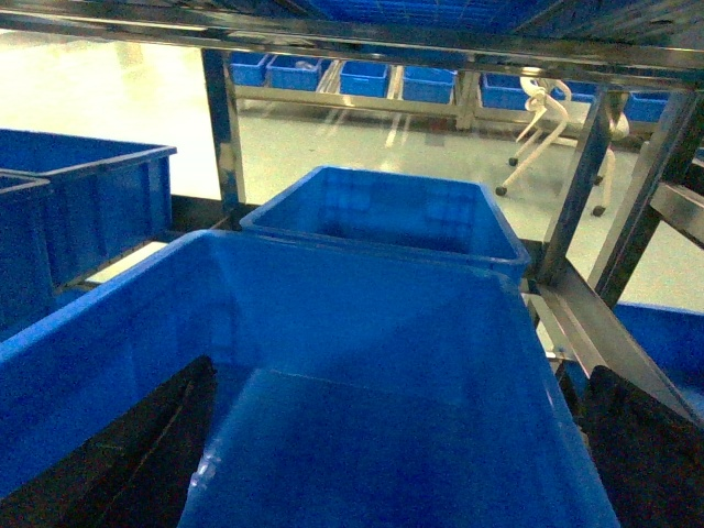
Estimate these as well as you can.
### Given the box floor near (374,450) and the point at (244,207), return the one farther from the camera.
It's the point at (244,207).

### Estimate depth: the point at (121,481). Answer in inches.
Its depth is about 2.6 inches.

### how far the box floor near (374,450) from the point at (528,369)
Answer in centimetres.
That's roughly 19.3 centimetres.

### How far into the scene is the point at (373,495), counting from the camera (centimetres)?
Estimated at 37.4 centimetres.

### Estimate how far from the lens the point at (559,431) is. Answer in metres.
The camera is 0.227 metres from the point at (559,431).

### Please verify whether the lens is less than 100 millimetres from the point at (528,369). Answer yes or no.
no

